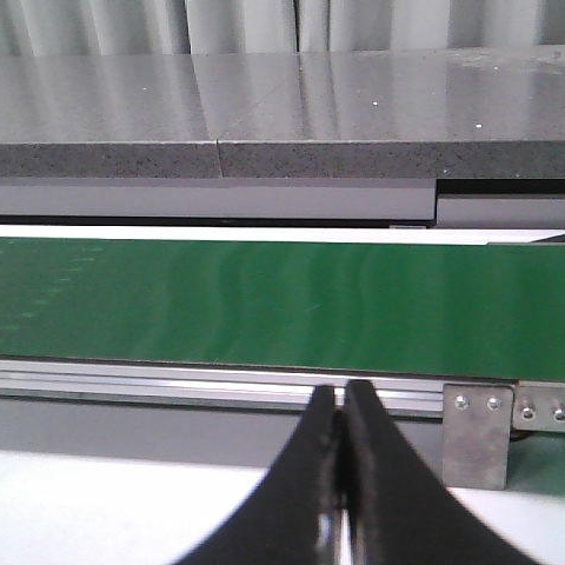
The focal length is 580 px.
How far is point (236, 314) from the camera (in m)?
0.35
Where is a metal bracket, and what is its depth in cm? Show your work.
Pixel: (476, 409)
Edge pixels: (443, 434), (509, 438)
Size in the image = √((509 - 443)² + (438 - 434)²) = 66 px
Real size ≈ 3.3 cm
Depth = focal length · real size / size in the image = 580 · 3.3 / 66 = 29.0 cm
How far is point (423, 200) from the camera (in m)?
0.60
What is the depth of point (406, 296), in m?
0.36
